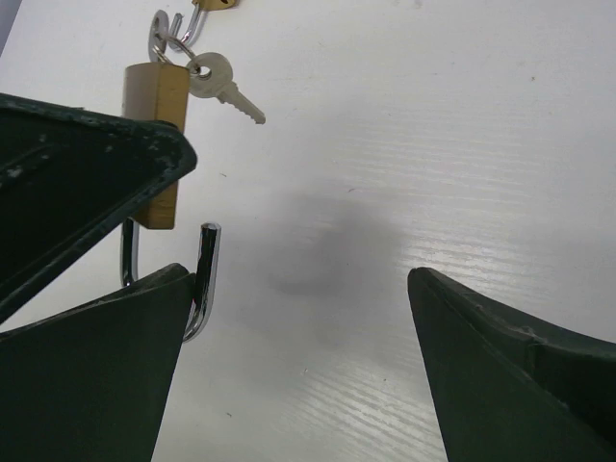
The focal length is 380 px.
Q1. What is the distance between the camera and the spot at column 509, row 346, in millimetres? No need to be exact. Answer in JSON.
A1. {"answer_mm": 80}

Q2. What is the distance between the camera and the spot at column 579, row 93, in millimetres? No need to be exact. Answer in JSON.
A2. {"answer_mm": 190}

Q3. What is the distance between the camera and the spot at column 590, row 42, in millimetres? No need to be exact. Answer in JSON.
A3. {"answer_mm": 193}

Q4. What is the distance between the camera and the spot at column 475, row 184, in millimetres? No need to be exact. Answer in JSON.
A4. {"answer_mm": 203}

Q5. What is the distance between the camera and the spot at column 340, row 243, in millimetres? No need to be exact. Answer in JSON.
A5. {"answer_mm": 232}

Q6. What is the distance between the camera and the spot at column 451, row 350, in millimetres? No need to be exact. Answer in JSON.
A6. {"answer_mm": 109}

